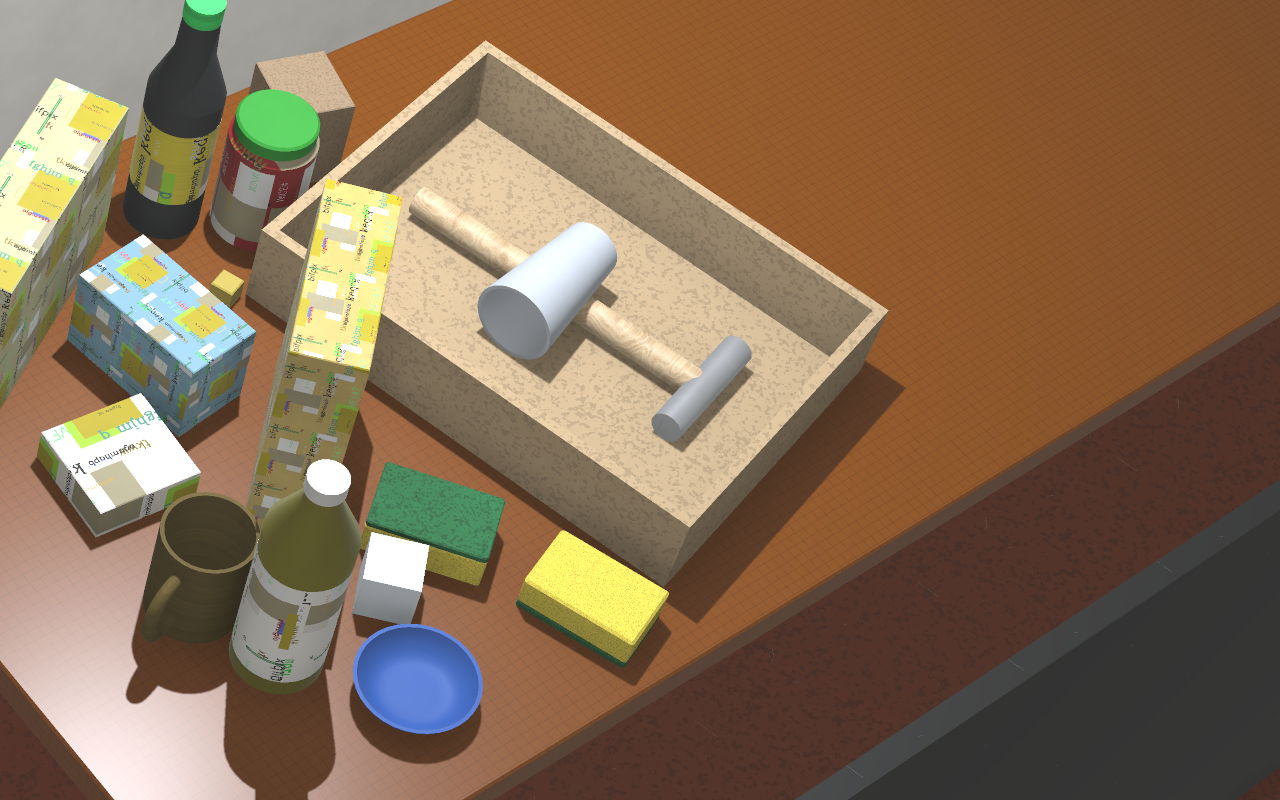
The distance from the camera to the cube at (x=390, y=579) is 2.37 m.
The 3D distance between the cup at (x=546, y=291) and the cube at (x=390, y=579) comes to 0.30 m.
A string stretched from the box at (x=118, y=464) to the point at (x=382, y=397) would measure 0.23 m.
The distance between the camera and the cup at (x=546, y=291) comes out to 2.55 m.
